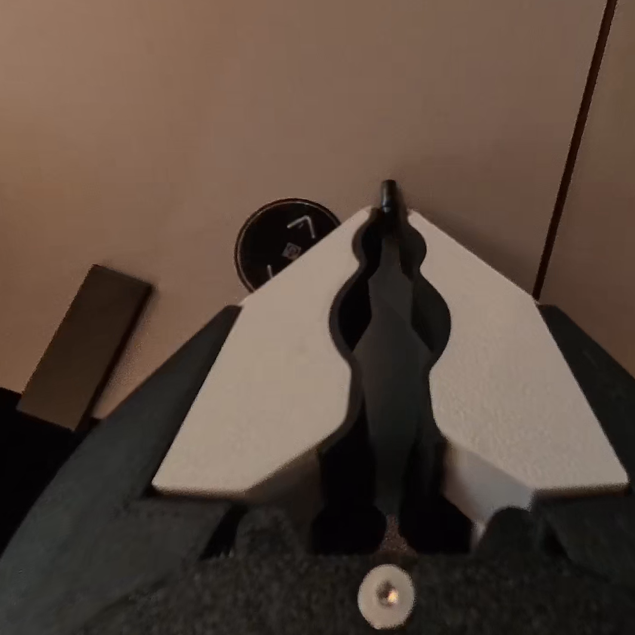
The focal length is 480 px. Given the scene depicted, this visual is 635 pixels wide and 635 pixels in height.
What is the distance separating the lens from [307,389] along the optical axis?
0.081 m

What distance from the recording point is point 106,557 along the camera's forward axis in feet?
0.213

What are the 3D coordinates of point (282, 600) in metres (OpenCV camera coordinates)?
(-0.003, 0.028, 0.054)

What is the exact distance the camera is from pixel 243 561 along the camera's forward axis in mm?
58

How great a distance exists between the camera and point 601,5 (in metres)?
0.150

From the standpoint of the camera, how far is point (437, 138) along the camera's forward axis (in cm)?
15.2

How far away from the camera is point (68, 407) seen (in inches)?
5.91

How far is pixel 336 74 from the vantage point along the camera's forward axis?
15.7 centimetres

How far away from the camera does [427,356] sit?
0.145 metres

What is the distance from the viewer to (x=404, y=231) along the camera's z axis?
12.1 centimetres
